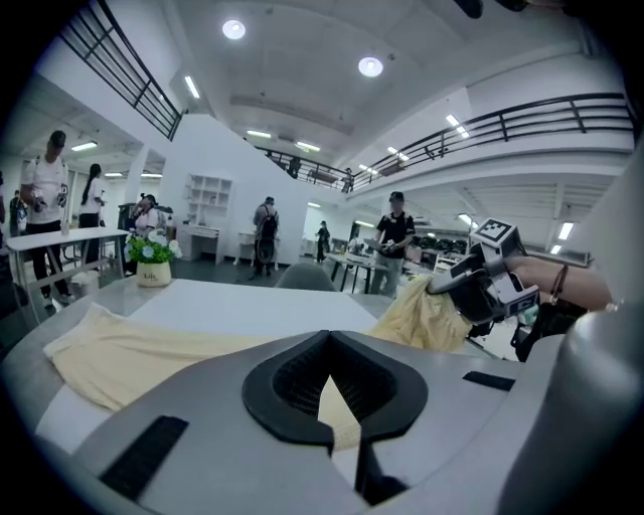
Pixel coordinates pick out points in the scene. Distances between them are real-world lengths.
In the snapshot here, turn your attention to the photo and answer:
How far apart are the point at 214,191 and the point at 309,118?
528.4 centimetres

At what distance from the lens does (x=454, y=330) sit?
0.190 metres

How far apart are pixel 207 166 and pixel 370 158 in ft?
22.140

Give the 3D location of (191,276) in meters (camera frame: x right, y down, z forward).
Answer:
(-2.219, 0.324, 2.013)

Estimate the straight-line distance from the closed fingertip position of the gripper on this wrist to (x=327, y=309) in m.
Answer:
0.430

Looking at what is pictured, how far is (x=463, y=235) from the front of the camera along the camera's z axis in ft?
7.277

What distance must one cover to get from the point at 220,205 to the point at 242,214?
1.744 feet

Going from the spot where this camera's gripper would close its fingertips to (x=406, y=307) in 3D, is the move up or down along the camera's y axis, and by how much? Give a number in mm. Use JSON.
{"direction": "down", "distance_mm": 37}

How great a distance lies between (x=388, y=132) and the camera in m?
4.374

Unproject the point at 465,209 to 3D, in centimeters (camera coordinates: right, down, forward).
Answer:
(382.6, -129.6, 326.3)

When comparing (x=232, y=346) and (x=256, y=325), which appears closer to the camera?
(x=232, y=346)

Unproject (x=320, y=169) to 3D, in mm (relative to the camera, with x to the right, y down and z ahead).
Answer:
(-251, -3393, 5468)

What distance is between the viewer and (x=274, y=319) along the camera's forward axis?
15.49 inches

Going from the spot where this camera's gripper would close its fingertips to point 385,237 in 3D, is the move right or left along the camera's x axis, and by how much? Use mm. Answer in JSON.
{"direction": "right", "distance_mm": 824}

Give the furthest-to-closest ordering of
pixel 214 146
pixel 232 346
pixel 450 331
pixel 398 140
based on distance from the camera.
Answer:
pixel 398 140, pixel 214 146, pixel 232 346, pixel 450 331

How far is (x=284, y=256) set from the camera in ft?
12.653

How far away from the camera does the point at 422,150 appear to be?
9.707 ft

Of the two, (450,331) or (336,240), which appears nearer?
(450,331)

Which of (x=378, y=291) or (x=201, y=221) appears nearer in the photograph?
(x=378, y=291)

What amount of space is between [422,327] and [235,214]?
3944 millimetres

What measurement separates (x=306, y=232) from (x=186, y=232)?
168.56 inches

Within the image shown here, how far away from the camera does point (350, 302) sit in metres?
0.620

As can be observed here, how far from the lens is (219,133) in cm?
267.1

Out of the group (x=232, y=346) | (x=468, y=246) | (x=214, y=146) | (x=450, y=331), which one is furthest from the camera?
(x=214, y=146)

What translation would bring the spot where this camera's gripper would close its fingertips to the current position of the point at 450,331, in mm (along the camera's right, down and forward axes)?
(193, 70, 84)

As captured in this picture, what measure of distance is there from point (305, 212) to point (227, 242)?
6.818 feet

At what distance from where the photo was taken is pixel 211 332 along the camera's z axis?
27.0 centimetres
